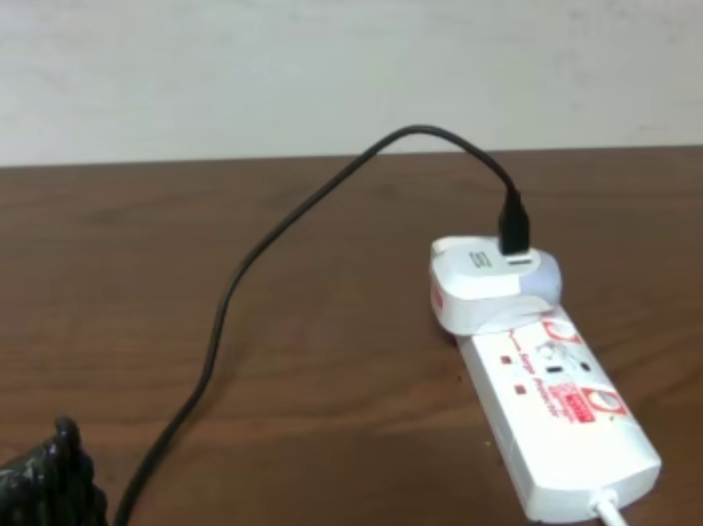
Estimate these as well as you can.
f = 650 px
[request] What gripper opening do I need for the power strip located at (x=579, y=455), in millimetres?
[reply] 65 mm
